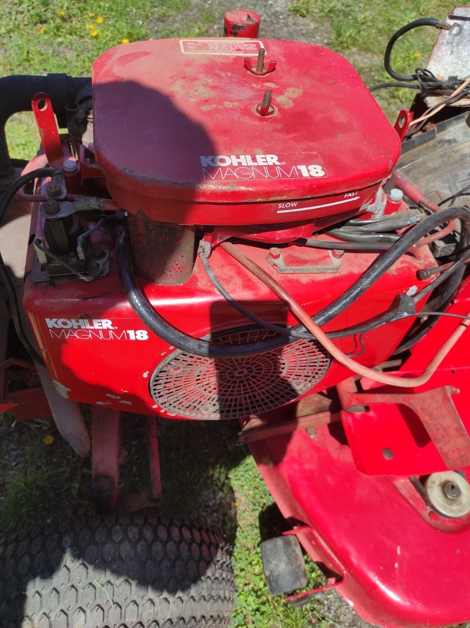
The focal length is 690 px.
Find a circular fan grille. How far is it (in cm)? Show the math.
Location: (237, 378)
Opposite edges: (151, 393), (329, 363)
Size in the image = √((329 − 151)² + (393 − 363)²) = 181 px
Actual size ≈ 19.2 cm
Distance = focal length × actual size ÷ size in the image = 690 × 19.2 ÷ 181 = 73.2 cm
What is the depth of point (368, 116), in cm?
60.5
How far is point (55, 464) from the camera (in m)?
0.984
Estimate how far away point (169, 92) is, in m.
0.588
